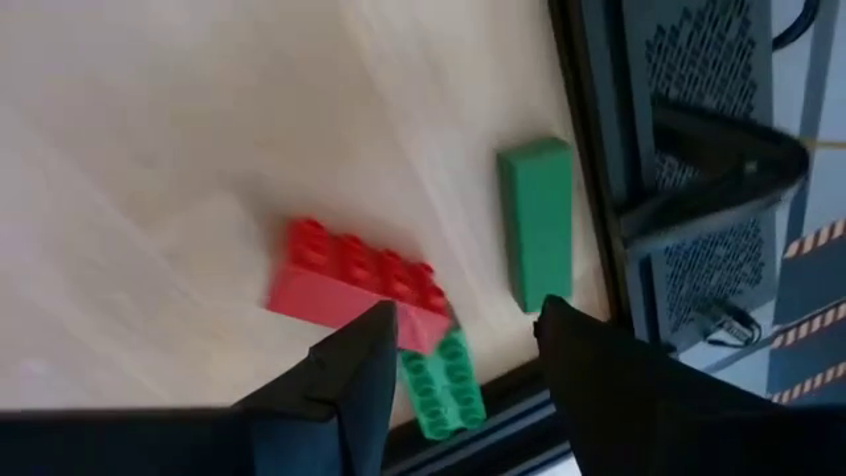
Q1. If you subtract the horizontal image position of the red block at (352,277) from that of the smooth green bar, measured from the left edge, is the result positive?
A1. yes

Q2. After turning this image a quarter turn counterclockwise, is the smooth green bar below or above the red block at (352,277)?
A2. above

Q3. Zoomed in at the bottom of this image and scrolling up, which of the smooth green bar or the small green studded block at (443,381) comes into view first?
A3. the small green studded block

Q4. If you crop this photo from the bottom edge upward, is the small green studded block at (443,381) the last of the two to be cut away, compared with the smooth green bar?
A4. no

